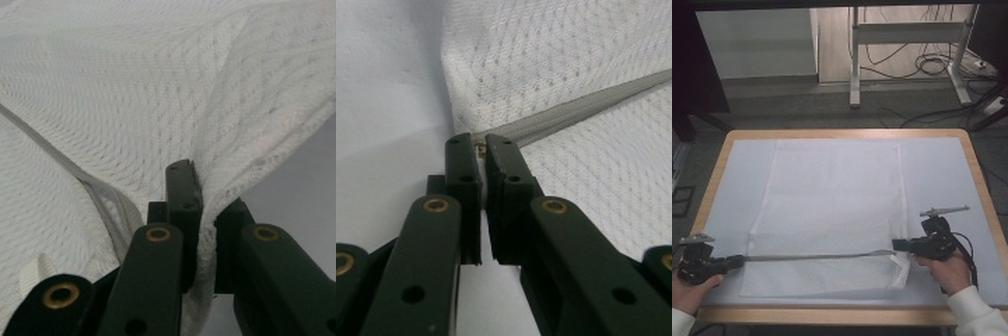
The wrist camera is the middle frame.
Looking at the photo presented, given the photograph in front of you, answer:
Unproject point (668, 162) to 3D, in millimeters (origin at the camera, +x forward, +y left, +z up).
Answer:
(186, -91, 3)

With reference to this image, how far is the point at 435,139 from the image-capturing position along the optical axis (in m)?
0.128

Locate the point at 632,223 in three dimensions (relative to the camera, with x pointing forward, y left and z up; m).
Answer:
(0.160, -0.062, -0.027)

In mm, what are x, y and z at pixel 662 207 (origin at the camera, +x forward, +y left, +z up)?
(172, -81, -21)

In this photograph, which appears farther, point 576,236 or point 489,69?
point 489,69

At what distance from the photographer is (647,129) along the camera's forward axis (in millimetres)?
187

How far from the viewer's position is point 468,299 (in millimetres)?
115

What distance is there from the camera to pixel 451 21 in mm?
136

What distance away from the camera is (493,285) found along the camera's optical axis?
12.1cm

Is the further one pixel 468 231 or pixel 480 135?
pixel 480 135

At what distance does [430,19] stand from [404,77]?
0.105 feet

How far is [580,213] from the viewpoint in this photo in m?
0.073

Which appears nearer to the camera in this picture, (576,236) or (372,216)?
(576,236)

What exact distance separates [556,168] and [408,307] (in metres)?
0.103

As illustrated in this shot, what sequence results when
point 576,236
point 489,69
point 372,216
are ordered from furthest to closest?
point 489,69, point 372,216, point 576,236

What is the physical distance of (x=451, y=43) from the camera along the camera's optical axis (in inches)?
5.36

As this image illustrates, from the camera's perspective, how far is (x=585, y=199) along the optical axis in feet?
0.477

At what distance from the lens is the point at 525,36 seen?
15.5 centimetres

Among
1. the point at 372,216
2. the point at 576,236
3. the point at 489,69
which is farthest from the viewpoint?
the point at 489,69

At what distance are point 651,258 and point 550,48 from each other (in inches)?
4.95

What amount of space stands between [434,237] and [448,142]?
0.048 meters

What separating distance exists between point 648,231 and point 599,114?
0.214ft

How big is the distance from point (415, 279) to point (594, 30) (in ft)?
0.562
